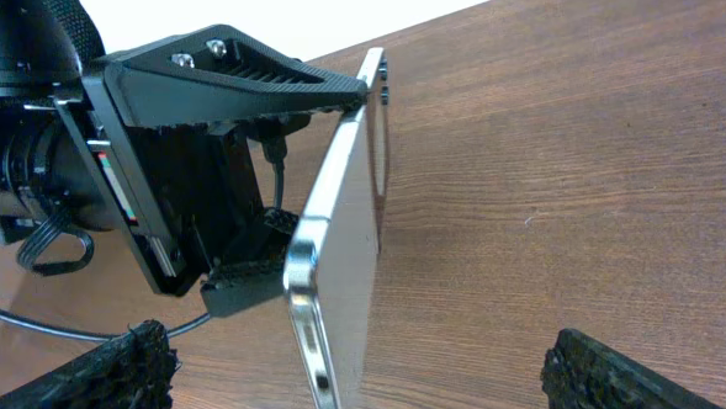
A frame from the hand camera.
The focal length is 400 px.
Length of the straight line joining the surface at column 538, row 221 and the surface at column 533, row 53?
6.5 inches
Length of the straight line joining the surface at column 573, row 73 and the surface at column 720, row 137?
4.5 inches
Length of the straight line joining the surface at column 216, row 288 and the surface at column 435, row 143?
10.4 inches
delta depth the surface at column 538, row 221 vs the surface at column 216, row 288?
5.0 inches
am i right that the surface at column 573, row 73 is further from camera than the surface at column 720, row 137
Yes
